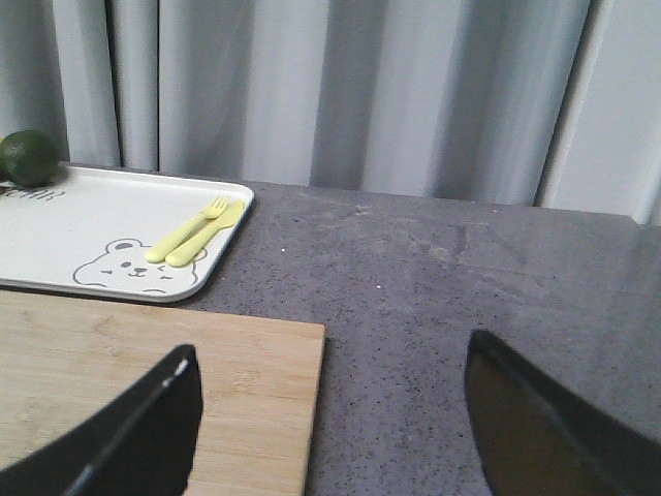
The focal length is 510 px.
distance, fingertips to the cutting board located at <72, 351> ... 32.0 centimetres
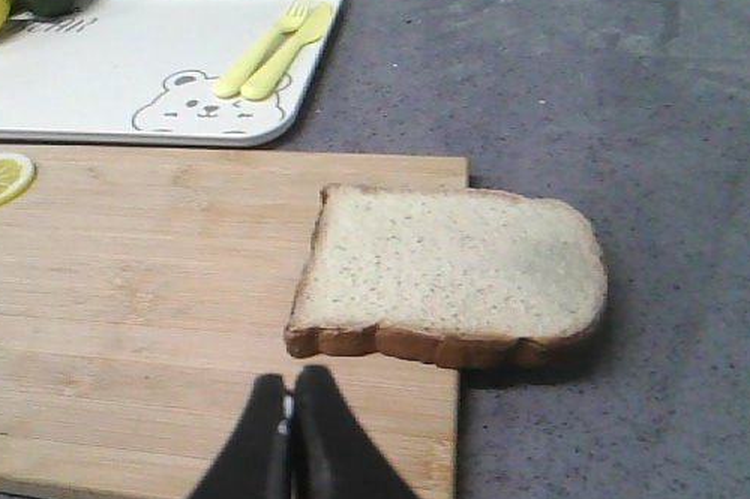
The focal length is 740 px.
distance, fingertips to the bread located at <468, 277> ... 23.4 centimetres
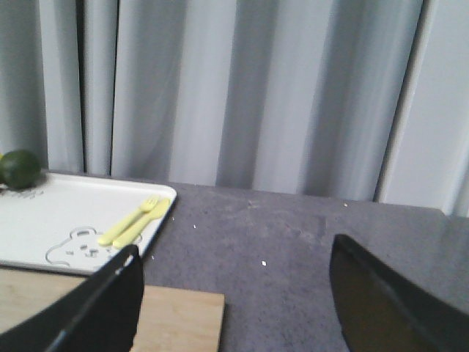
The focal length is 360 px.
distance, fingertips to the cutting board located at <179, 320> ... 29.6 centimetres
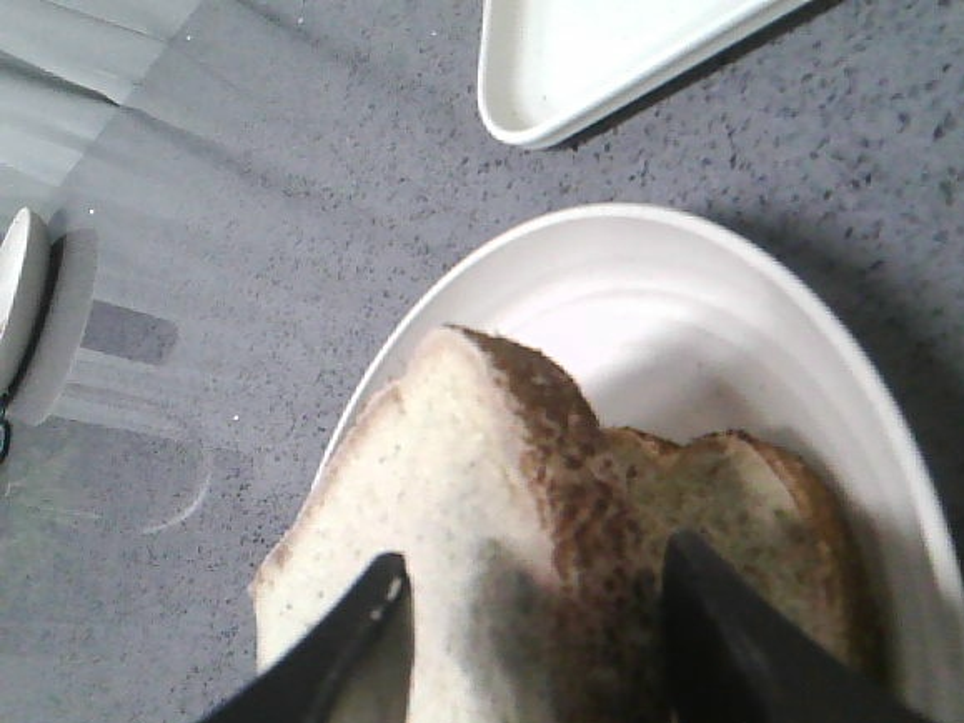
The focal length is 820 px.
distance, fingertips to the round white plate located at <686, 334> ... 8.0 centimetres
